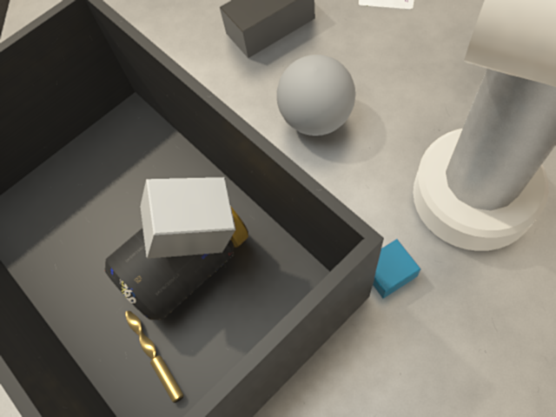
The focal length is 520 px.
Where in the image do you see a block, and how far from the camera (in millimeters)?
(394, 268), 381 millimeters

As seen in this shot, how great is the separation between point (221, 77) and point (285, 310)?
0.237 metres

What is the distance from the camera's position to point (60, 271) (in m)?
0.423

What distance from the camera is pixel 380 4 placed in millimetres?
518

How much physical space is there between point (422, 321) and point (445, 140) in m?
0.142

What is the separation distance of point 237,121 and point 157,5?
290mm

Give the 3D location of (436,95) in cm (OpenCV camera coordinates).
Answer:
(14.3, -10.2, 46.6)

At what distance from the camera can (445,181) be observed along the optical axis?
390 mm

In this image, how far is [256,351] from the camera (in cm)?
26.6

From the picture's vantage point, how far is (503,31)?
0.750 feet

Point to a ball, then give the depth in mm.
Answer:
[315,95], 405 mm

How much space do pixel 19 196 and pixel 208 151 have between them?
17.7cm

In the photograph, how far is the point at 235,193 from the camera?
439 mm

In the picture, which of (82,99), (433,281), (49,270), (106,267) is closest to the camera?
(106,267)

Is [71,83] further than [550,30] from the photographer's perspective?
Yes

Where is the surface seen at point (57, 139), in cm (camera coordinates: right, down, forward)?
(-19.9, -6.2, 46.6)

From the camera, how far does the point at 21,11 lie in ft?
1.848

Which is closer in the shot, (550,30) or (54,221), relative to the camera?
(550,30)

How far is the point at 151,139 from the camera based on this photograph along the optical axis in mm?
471
